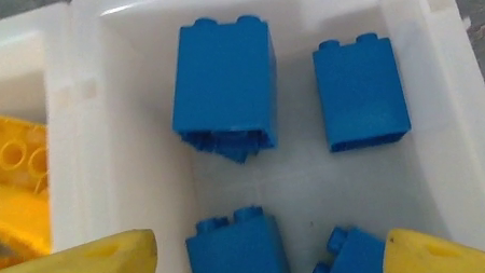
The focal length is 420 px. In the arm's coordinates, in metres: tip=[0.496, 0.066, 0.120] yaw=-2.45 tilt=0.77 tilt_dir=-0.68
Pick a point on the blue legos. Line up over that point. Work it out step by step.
Blue legos: at (224, 87)
Where the gripper would land: (312, 235)
Offset right in the image ~ -0.021 m
Offset up in the image ~ 0.048 m
Image right, in the arm's axes = (cos(yaw), sin(yaw)) = (cos(-2.45), sin(-2.45)) = (-0.770, -0.638)
Image up, in the arm's axes = (-sin(yaw), cos(yaw)) = (0.638, -0.770)
Move = offset right * image right + offset up * image up = -0.021 * (-0.770, -0.638) + 0.048 * (0.638, -0.770) = (0.047, -0.024) m
Goal = tip + move = (0.496, 0.066) + (0.047, -0.024) = (0.543, 0.042) m
Length of the move = sqrt(0.047**2 + (-0.024)**2) = 0.053 m
Already lined up (within 0.02 m)? 0.053 >= 0.02, so no
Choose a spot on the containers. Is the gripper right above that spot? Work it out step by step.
Containers: at (83, 139)
Where the gripper would land: (312, 235)
Offset right in the image ~ -0.061 m
Offset up in the image ~ 0.030 m
Image right, in the arm's axes = (cos(yaw), sin(yaw)) = (cos(-2.45), sin(-2.45)) = (-0.770, -0.638)
Image up, in the arm's axes = (-sin(yaw), cos(yaw)) = (0.638, -0.770)
Move = offset right * image right + offset up * image up = -0.061 * (-0.770, -0.638) + 0.030 * (0.638, -0.770) = (0.066, 0.016) m
Goal = tip + move = (0.496, 0.066) + (0.066, 0.016) = (0.562, 0.082) m
Length of the move = sqrt(0.066**2 + 0.016**2) = 0.068 m
Lined up (within 0.02 m)? 0.068 >= 0.02, so no
